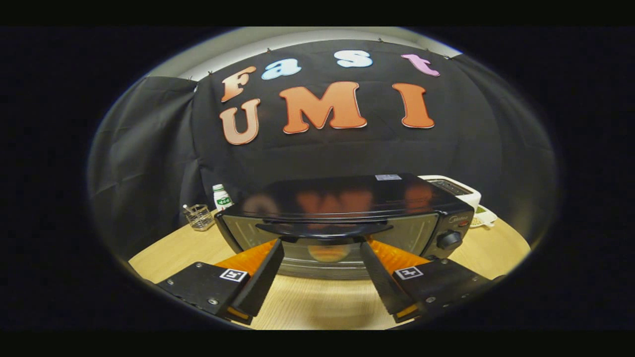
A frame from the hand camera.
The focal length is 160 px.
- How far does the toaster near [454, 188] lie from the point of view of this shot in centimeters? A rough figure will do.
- The distance between the lens and the toaster near [454, 188] is 36cm.
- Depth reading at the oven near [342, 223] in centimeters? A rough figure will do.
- Relative to the camera, the oven near [342, 223] sits at a depth of 17cm.
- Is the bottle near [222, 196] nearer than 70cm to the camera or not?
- yes
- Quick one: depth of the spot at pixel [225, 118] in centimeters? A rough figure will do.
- Measured from the camera, the spot at pixel [225, 118] is 80cm away.
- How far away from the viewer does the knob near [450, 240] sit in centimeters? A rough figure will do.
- The distance from the camera to the knob near [450, 240] is 14cm.
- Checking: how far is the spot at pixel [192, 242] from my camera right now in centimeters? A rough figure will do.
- The range from the camera to the spot at pixel [192, 242] is 43cm.
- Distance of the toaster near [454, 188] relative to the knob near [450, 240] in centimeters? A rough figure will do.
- The direct distance between the knob near [450, 240] and the toaster near [454, 188] works out to 32cm.
